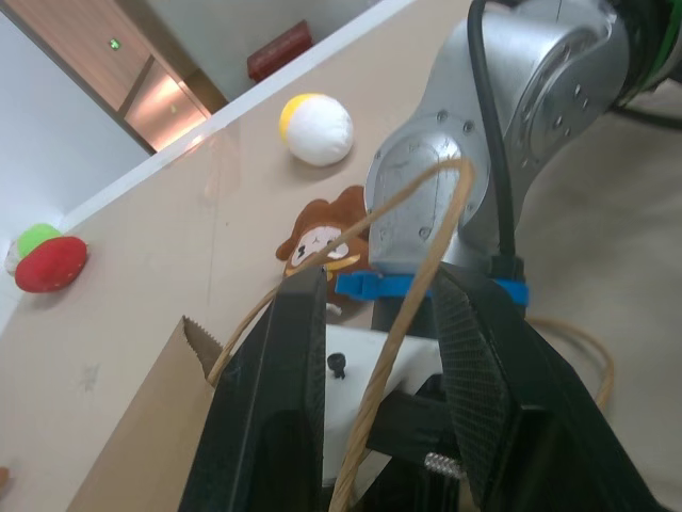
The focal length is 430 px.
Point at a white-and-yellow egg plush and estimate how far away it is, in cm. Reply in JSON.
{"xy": [315, 125], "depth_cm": 41.1}
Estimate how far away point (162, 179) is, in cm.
67.2
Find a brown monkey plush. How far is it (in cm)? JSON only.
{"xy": [323, 219], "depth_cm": 32.3}
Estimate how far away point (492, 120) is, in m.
0.15
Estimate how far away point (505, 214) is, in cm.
15.3
